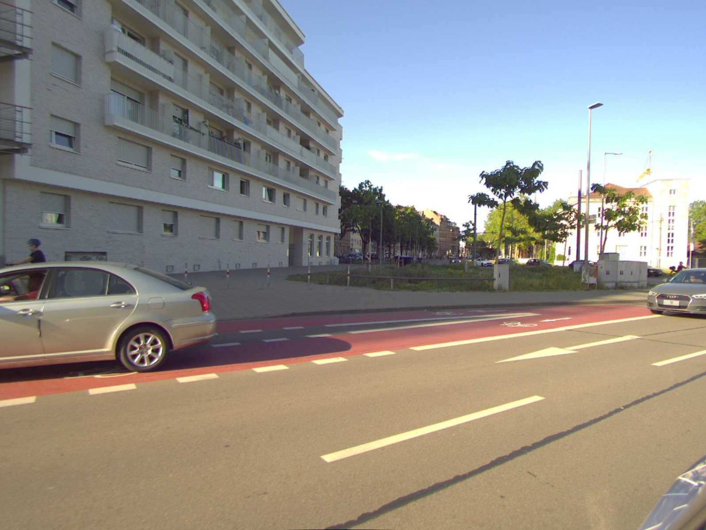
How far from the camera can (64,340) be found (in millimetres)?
5469

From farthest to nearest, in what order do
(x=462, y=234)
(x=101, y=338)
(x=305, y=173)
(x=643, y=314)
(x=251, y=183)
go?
(x=462, y=234)
(x=305, y=173)
(x=251, y=183)
(x=643, y=314)
(x=101, y=338)

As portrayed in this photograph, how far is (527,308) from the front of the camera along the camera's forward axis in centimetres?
1430

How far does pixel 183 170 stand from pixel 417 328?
796 inches

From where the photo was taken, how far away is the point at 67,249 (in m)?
18.5

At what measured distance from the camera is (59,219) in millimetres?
18785

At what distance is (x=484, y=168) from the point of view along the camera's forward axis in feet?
68.4

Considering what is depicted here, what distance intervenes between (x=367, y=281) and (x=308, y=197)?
25.1 metres

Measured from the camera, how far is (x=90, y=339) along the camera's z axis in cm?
560

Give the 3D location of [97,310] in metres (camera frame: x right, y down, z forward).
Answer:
(-3.34, 0.57, 5.64)

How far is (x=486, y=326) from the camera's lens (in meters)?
10.3

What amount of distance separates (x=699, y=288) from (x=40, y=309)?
15.5m

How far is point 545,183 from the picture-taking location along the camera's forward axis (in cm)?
2173

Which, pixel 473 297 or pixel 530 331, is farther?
pixel 473 297

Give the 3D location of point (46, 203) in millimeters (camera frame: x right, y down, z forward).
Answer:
(-12639, -2425, 17649)

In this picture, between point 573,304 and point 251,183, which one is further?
point 251,183

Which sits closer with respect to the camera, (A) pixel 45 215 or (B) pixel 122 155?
(A) pixel 45 215

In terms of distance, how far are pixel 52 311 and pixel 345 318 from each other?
707 centimetres

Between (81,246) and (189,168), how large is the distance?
8.21 meters

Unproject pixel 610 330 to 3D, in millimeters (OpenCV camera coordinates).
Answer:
(5773, 1401, 10025)

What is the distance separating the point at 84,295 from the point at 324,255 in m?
44.6

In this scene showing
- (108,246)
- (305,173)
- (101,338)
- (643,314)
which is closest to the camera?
(101,338)

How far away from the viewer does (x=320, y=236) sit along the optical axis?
49.6 m
